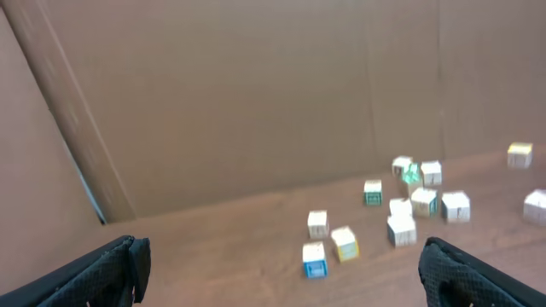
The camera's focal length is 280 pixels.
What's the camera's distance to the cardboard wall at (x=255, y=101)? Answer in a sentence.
The cardboard wall at (x=255, y=101) sits about 61.3 centimeters away.

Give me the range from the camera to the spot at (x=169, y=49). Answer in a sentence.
The depth is 59.1 centimeters.

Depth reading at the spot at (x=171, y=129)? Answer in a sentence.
Its depth is about 65.8 centimeters.

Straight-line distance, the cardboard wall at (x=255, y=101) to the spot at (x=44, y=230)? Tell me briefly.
Roughly 55.2 centimeters.

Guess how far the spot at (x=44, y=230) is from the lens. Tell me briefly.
Around 61.3 centimeters.

